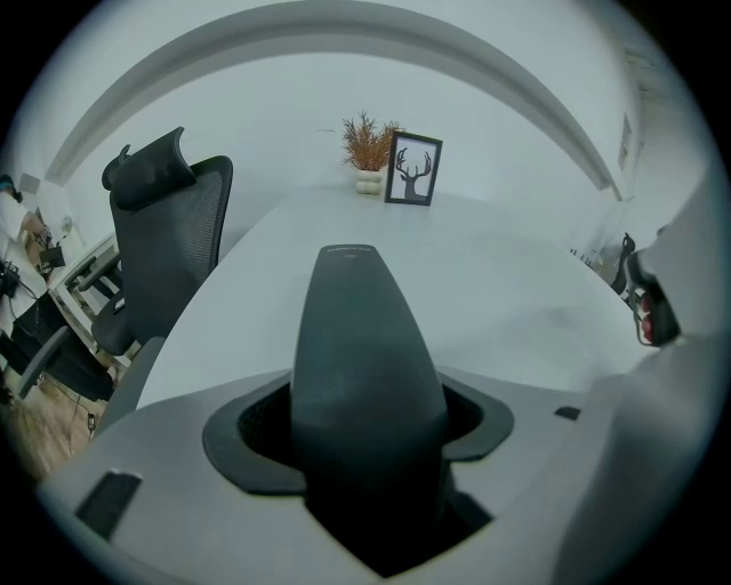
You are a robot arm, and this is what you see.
Q1. Is the gap between the camera and point (380, 130) smaller than 200 mm?
A1. nope

Q2. Guess how far the small dried plant at (368, 146) is from the lens. Use millimetres.
A2. 461 mm

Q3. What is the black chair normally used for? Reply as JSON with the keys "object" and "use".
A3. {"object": "black chair", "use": "sitting on, usually at a desk"}

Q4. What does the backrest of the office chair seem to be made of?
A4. Black mesh with a plastic frame

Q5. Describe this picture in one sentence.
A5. A wide-angle view from a gripper shows a white table with a framed deer picture and a potted plant on it, a black office chair to the left, and part of a person at the left edge.

